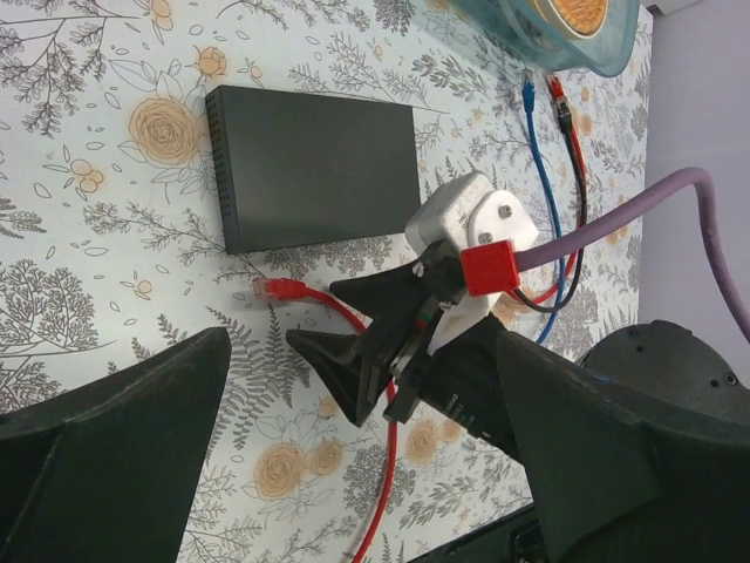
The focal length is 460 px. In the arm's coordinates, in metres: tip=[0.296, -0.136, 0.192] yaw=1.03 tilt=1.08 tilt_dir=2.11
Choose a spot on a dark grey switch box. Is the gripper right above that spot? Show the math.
Dark grey switch box: pixel (316, 169)
Going straight down, the gripper lands at: (176, 317)
Gap right in the picture ≈ 0.080 m
Gap up in the picture ≈ 0.098 m
Picture right, in the arm's axes = (cos(yaw), sin(yaw)) = (cos(1.03), sin(1.03)) = (0.515, 0.857)
Picture up, in the arm's axes = (-sin(yaw), cos(yaw)) = (-0.857, 0.515)
Move = gap right × picture right + gap up × picture up = 0.080 × (0.515, 0.857) + 0.098 × (-0.857, 0.515) = (-0.043, 0.119) m
Goal = tip + move = (0.296, -0.136) + (-0.043, 0.119) = (0.253, -0.017) m
Length of the move = √((-0.043)² + 0.119²) = 0.127 m
Lined up (within 0.02 m)? 0.127 ≥ 0.02, so no
